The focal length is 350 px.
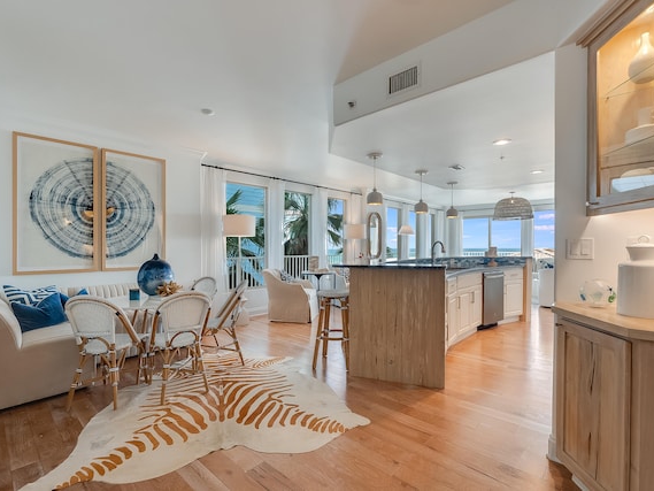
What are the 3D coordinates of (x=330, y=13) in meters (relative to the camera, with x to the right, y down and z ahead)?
(0.02, -1.36, 2.06)

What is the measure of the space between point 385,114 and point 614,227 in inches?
66.4

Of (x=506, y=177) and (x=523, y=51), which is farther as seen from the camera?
(x=506, y=177)

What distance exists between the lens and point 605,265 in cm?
195

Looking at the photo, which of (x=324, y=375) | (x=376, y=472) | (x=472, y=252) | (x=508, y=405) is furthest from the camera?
(x=472, y=252)

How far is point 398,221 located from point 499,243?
3.38 m

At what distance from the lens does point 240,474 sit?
184 cm

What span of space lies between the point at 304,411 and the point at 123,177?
3652 millimetres

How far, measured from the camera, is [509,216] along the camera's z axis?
5.17m

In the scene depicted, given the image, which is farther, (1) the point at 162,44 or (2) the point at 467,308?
(2) the point at 467,308

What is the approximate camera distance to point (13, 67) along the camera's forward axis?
8.66 ft

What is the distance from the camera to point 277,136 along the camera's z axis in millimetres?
4248

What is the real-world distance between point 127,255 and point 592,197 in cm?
467

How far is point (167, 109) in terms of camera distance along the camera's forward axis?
11.4 ft

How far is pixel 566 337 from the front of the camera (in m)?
1.85

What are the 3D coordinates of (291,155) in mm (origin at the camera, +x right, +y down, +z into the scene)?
(-528, -1318, 5141)

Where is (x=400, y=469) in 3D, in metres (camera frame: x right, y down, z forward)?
(0.39, 1.20, 1.89)

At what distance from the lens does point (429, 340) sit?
10.00 feet

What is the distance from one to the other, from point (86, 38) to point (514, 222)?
10268 mm

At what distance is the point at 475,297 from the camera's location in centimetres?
470

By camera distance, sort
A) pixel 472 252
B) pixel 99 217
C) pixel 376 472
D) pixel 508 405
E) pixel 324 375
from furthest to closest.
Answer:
pixel 472 252, pixel 99 217, pixel 324 375, pixel 508 405, pixel 376 472

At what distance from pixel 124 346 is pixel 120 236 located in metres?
2.09
